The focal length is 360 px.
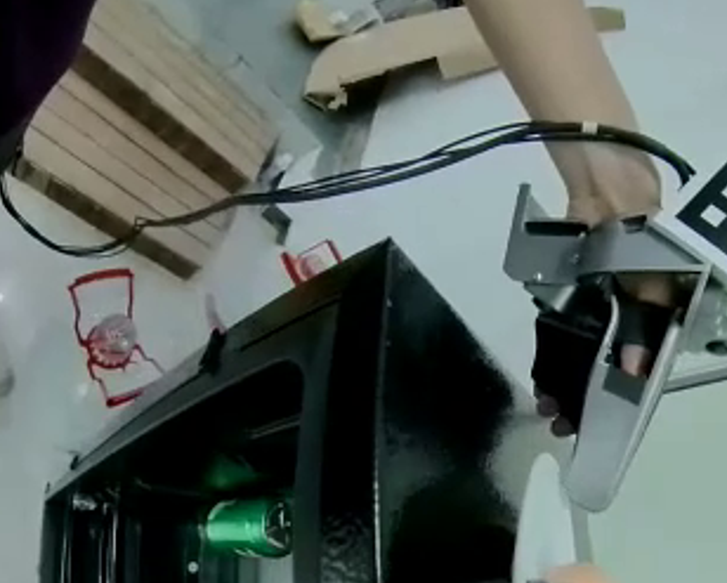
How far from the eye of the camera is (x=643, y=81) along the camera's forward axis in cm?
82.4

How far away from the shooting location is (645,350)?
0.124 metres

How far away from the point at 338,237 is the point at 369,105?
1040 millimetres

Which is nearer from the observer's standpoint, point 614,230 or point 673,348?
point 673,348

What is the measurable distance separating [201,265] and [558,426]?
1285 millimetres

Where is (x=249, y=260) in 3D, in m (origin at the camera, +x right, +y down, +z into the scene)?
(-0.324, -0.091, 1.103)

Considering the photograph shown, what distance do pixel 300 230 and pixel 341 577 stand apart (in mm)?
1551

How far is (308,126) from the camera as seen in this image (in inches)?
65.86

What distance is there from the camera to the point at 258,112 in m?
1.572

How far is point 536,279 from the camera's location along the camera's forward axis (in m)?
0.180

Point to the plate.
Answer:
(529, 499)

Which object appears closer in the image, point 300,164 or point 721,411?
point 721,411

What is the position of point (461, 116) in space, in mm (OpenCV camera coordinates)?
(321, -677, 1345)

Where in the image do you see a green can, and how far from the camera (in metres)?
[241, 529], 0.323 metres

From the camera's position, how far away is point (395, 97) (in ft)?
6.070

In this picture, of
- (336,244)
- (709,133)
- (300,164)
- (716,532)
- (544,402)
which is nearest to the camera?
(544,402)

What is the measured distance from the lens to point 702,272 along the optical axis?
0.332ft

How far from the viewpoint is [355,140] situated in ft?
5.886

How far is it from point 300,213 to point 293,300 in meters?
1.572
